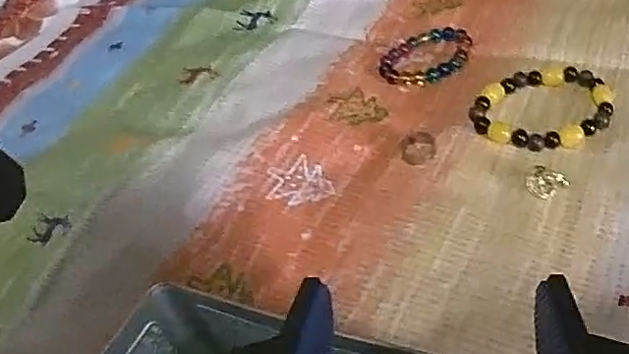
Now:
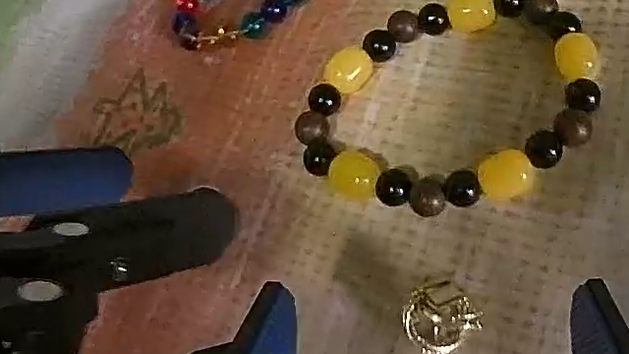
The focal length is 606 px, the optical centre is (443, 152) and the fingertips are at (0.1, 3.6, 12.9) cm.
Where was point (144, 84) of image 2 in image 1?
[362, 94]
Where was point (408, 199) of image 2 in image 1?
[526, 143]
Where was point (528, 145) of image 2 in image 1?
[581, 124]
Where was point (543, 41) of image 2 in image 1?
[586, 90]
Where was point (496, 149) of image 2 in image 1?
[567, 125]
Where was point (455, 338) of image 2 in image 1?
[552, 190]
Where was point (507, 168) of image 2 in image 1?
[572, 132]
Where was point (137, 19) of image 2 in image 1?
[349, 65]
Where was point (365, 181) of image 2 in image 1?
[505, 134]
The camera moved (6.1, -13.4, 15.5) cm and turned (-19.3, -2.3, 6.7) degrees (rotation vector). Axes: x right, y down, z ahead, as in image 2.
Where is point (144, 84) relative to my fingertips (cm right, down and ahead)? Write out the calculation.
Same point in image 1: (362, 94)
Lens distortion: too large to triangulate
Depth by eye ≈ 20.3 cm
Right of the camera ≈ -11.0 cm
Down from the camera ≈ -2.5 cm
From the fingertips = (right, down, depth) − fingertips = (-11.0, -2.5, 20.3) − (0.1, 3.6, 12.9) = (-11.1, -6.1, 7.4) cm
Between the fingers? no
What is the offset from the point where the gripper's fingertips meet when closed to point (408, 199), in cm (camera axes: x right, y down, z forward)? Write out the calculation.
Same point in image 1: (526, 143)
Lens distortion: small
Without the rotation = (526, 143) rotated by (19.3, 2.3, -6.7) degrees = (543, -83)
Parallax in y = -83 − 199 = -282 px
Pixels from centre = -83 − 152 = -235 px
Depth = (focal length × move down − pixels from centre × move ahead) / parallax = (606 × (-13.4) − (-235) × 15.5) / (-282) = (-8120.4 − (-3642.5)) / (-282) = -4477.9 / (-282) = 15.9 cm
Right of the camera = (x − centre x) × depth / focal length = (408 − 443) × 15.9 / 606 = -0.9 cm
Down from the camera = (y − centre y) × depth / focal length = (199 − 152) × 15.9 / 606 = 1.2 cm
From the fingertips = (right, down, depth) − fingertips = (-0.9, 1.2, 15.9) − (0.1, 3.6, 12.9) = (-1.0, -2.4, 3.0) cm
Between the fingers? no
